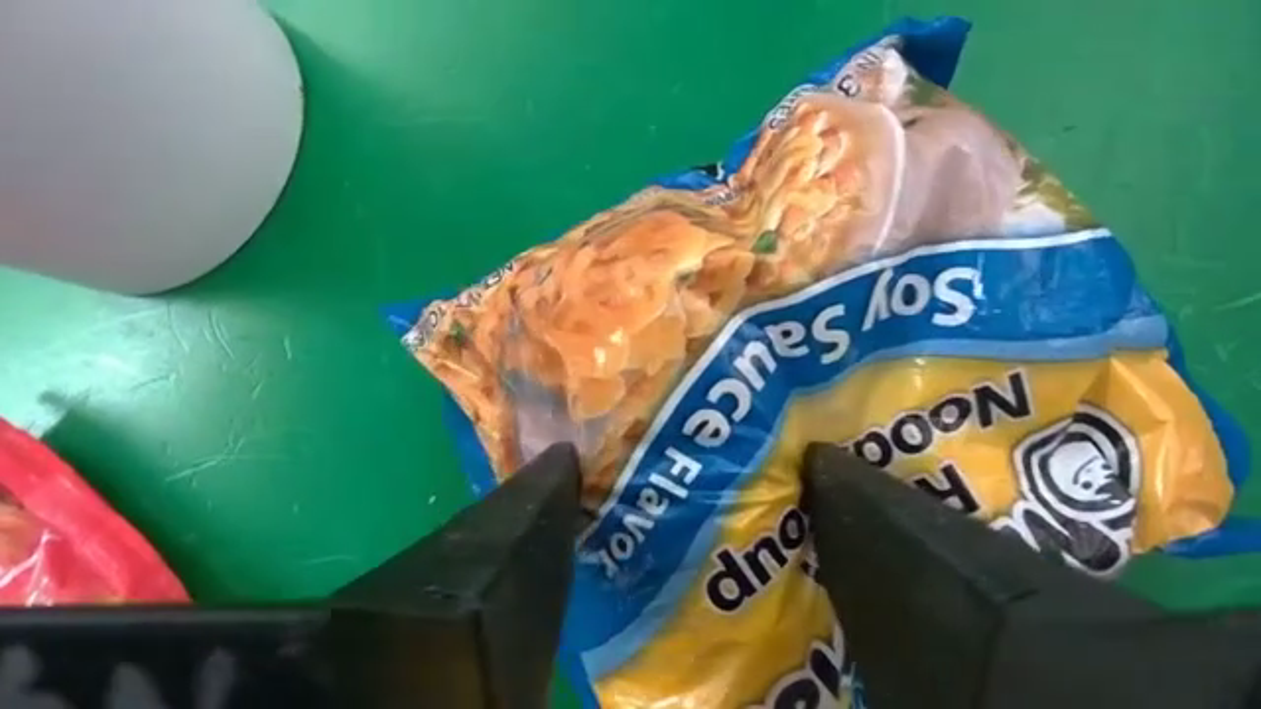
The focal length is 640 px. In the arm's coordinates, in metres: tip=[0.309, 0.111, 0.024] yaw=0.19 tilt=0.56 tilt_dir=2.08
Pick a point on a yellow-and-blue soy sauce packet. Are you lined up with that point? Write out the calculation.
Yellow-and-blue soy sauce packet: at (828, 394)
Going straight down, the gripper lands at: (695, 471)
Gap right in the picture ≈ 0.021 m
Gap up in the picture ≈ 0.011 m
Picture right, in the arm's axes = (cos(yaw), sin(yaw)) = (cos(0.19), sin(0.19)) = (0.982, 0.189)
Picture up, in the arm's axes = (-sin(yaw), cos(yaw)) = (-0.189, 0.982)
Move = gap right × picture right + gap up × picture up = 0.021 × (0.982, 0.189) + 0.011 × (-0.189, 0.982) = (0.019, 0.015) m
New position = tip + move = (0.309, 0.111) + (0.019, 0.015) = (0.328, 0.126) m
Length of the move = √(0.019² + 0.015²) = 0.024 m
Lined up (within 0.02 m)? 0.024 ≥ 0.02, so no
